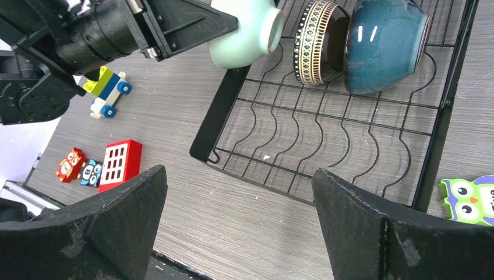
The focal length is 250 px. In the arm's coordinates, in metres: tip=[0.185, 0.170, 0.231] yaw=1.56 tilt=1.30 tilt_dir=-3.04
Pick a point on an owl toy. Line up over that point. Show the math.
Owl toy: pixel (469, 200)
Where the gripper would land: (307, 216)
Gap right in the image ≈ 0.176 m
Gap up in the image ≈ 0.005 m
Image right, in the arm's axes = (cos(yaw), sin(yaw)) = (cos(1.56), sin(1.56)) = (0.011, 1.000)
Image up, in the arm's axes = (-sin(yaw), cos(yaw)) = (-1.000, 0.011)
Move = gap right × image right + gap up × image up = 0.176 × (0.011, 1.000) + 0.005 × (-1.000, 0.011) = (-0.003, 0.176) m
Goal = tip + move = (0.185, 0.170) + (-0.003, 0.176) = (0.182, 0.346) m
Length of the move = √((-0.003)² + 0.176²) = 0.176 m
Already lined up (within 0.02 m)? 0.176 ≥ 0.02, so no
